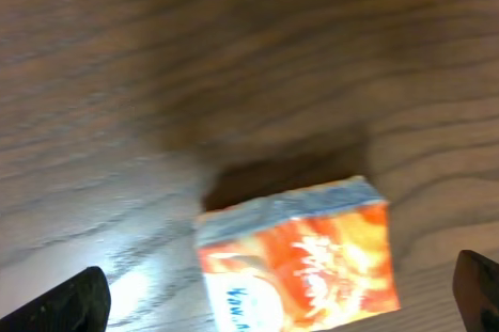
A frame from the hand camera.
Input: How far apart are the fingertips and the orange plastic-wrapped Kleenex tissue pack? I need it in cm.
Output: 3.0 cm
